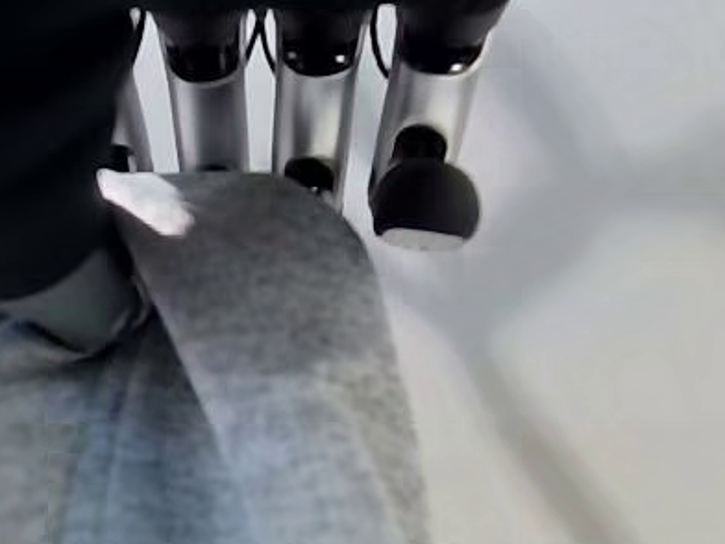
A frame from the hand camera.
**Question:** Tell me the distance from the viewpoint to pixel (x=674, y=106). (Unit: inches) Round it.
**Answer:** 17

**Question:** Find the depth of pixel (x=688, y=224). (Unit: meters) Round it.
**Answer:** 0.43

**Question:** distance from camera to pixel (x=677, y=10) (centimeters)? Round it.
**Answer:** 42

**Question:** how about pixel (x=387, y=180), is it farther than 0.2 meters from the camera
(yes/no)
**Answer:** no

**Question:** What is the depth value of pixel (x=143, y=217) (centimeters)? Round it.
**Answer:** 10

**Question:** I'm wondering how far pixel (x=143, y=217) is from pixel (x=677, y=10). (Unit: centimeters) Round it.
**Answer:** 42

